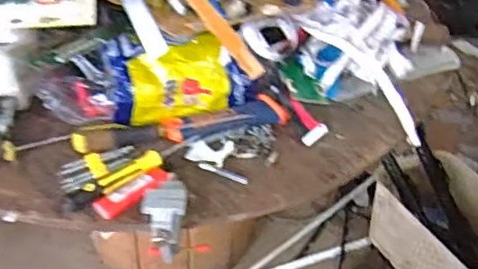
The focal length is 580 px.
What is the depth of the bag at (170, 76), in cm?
60.0
